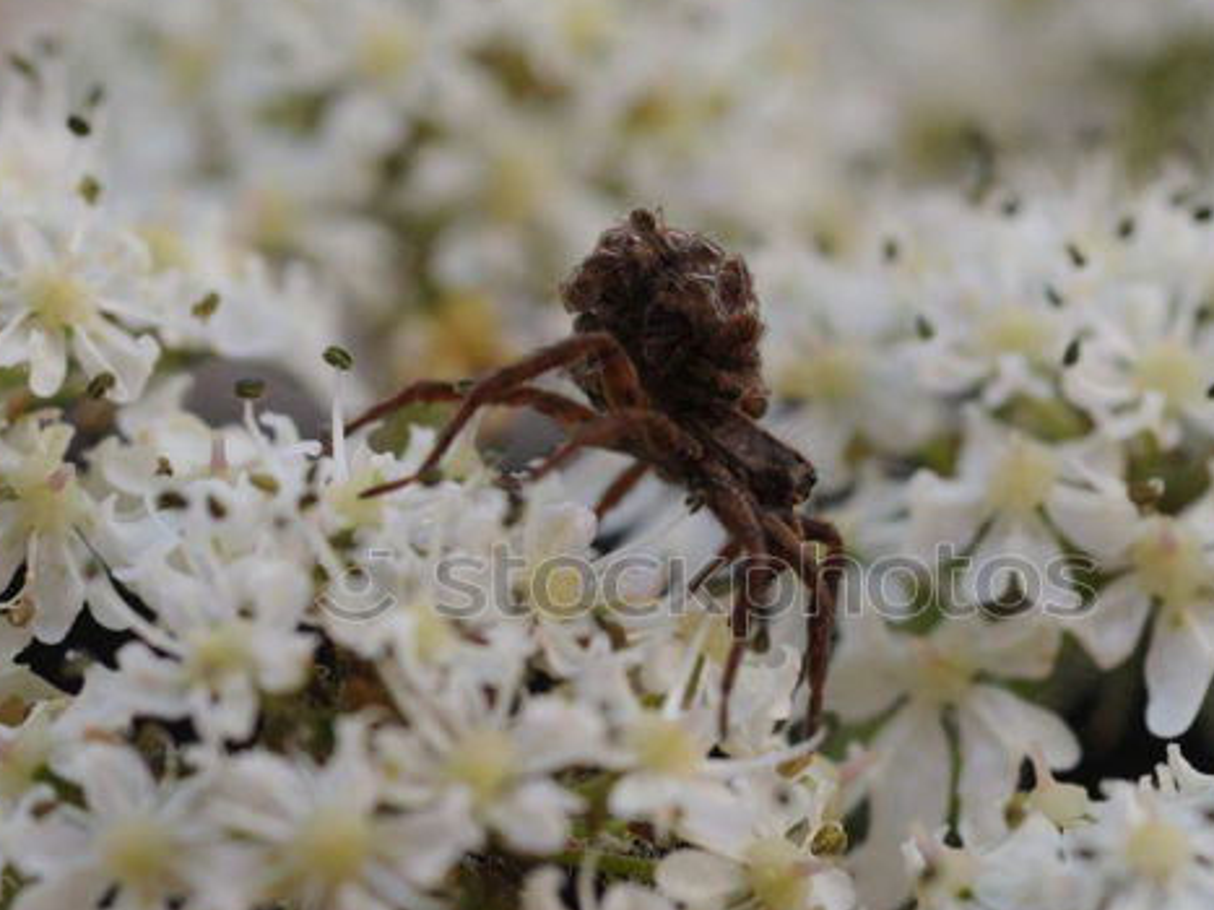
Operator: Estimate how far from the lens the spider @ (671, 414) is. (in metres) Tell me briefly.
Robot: About 0.100 m from the camera.
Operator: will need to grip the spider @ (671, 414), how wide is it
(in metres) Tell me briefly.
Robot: Something like 0.012 m.
